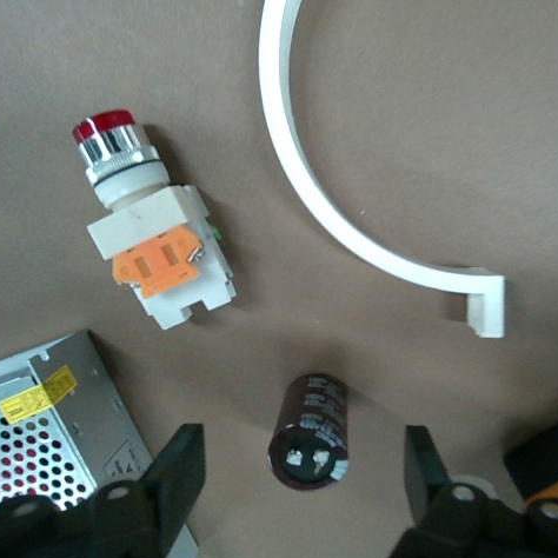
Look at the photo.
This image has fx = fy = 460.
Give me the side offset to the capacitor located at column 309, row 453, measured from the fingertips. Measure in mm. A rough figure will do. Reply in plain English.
2 millimetres right or so.

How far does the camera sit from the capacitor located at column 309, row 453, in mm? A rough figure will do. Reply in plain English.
About 163 millimetres from the camera.

